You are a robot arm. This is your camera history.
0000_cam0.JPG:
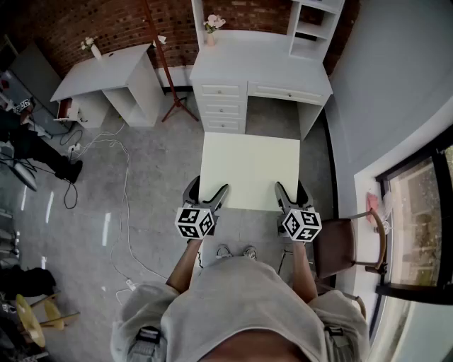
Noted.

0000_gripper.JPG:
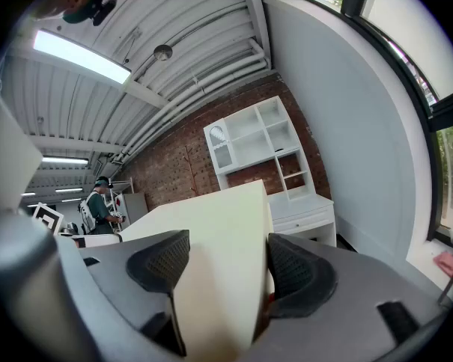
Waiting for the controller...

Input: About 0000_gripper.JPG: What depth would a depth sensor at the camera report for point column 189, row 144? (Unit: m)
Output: 1.89 meters
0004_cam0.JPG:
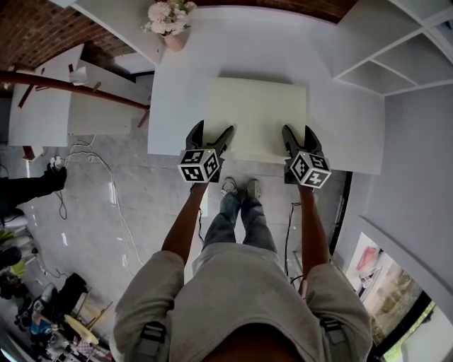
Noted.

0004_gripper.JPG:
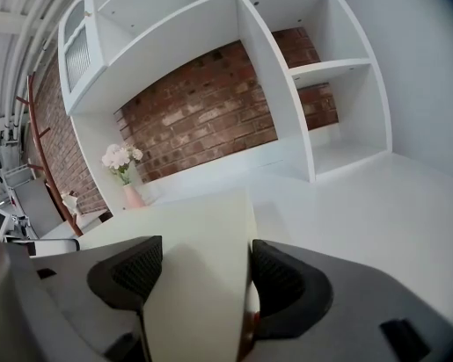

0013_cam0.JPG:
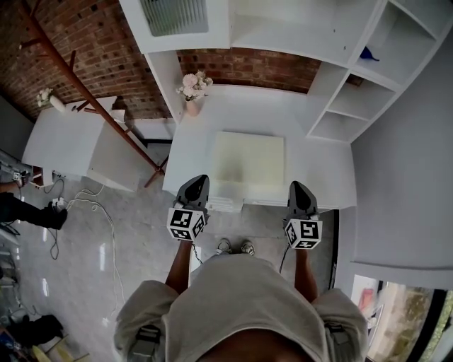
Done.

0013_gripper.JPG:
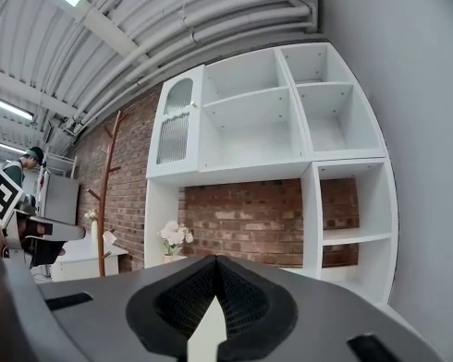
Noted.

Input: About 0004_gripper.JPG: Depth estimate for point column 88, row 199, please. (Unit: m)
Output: 0.87 meters
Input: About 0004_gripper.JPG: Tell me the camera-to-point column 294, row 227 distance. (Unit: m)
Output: 0.21 meters
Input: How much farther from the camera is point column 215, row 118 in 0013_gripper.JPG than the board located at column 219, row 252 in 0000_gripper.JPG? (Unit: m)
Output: 0.62 meters
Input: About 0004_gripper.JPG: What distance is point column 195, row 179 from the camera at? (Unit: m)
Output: 0.58 meters
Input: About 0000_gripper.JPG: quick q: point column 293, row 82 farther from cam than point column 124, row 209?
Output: no
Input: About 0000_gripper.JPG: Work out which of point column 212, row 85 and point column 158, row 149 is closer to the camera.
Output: point column 212, row 85
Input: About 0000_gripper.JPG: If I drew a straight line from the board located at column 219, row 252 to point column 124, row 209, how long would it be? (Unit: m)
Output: 2.89 meters
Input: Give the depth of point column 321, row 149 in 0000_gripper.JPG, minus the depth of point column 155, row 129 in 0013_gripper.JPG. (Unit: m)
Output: 0.44 meters
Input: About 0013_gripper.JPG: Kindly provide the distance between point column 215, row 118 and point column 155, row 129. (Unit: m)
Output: 0.33 meters
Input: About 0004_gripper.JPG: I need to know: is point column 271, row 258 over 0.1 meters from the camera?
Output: no
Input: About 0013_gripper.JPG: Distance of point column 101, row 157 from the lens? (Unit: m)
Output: 1.51 meters
